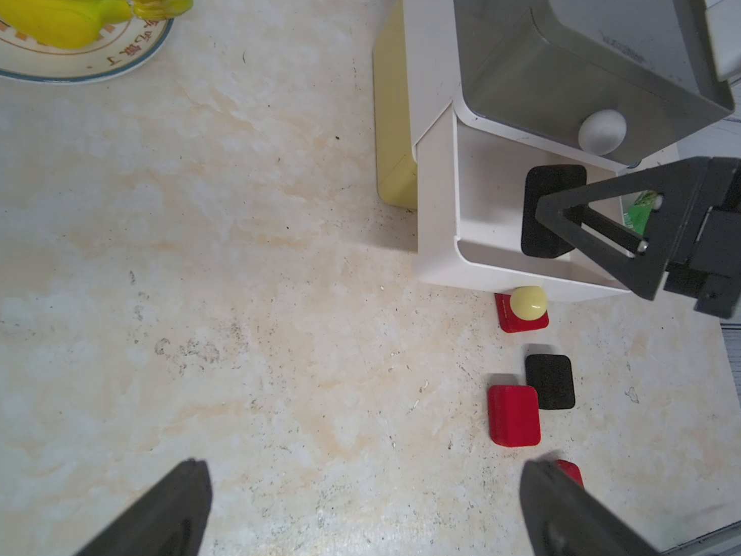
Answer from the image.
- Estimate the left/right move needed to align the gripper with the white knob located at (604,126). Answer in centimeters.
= 17.2 right
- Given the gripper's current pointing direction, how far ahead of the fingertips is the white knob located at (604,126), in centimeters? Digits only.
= 19.1
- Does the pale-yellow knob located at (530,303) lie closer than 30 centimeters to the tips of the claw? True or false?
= true
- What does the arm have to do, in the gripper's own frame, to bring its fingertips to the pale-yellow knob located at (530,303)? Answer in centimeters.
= 14.6 right, 5.7 down, 18.1 forward
